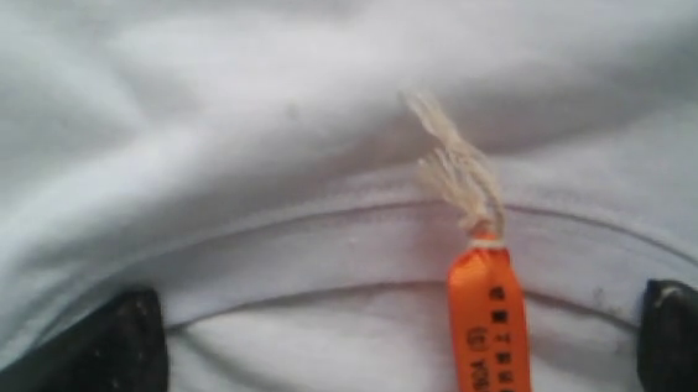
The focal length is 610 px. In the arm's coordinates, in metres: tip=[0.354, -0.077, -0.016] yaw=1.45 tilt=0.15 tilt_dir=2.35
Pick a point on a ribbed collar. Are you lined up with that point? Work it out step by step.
Ribbed collar: pixel (311, 271)
Spot straight below the gripper: (399, 317)
Offset right in the picture ≈ -0.017 m
Offset up in the picture ≈ 0.011 m
Picture right, in the arm's axes = (cos(yaw), sin(yaw)) = (cos(1.45), sin(1.45)) = (0.121, 0.993)
Picture up, in the arm's axes = (-sin(yaw), cos(yaw)) = (-0.993, 0.121)
Move = offset right × picture right + offset up × picture up = -0.017 × (0.121, 0.993) + 0.011 × (-0.993, 0.121) = (-0.013, -0.016) m
Goal = tip + move = (0.354, -0.077) + (-0.013, -0.016) = (0.341, -0.093) m
Length of the move = √((-0.013)² + (-0.016)²) = 0.021 m
Lined up (within 0.02 m)? 0.021 ≥ 0.02, so no
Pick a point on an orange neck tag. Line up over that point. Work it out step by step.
Orange neck tag: pixel (491, 348)
Spot straight below the gripper: (399, 317)
Offset right in the picture ≈ 0.016 m
Offset up in the picture ≈ 0.001 m
Picture right, in the arm's axes = (cos(yaw), sin(yaw)) = (cos(1.45), sin(1.45)) = (0.121, 0.993)
Picture up, in the arm's axes = (-sin(yaw), cos(yaw)) = (-0.993, 0.121)
Move = offset right × picture right + offset up × picture up = 0.016 × (0.121, 0.993) + 0.001 × (-0.993, 0.121) = (0.001, 0.016) m
Goal = tip + move = (0.354, -0.077) + (0.001, 0.016) = (0.355, -0.061) m
Length of the move = √(0.001² + 0.016²) = 0.016 m
Lined up before the move (within 0.02 m)? 0.016 < 0.02, so yes
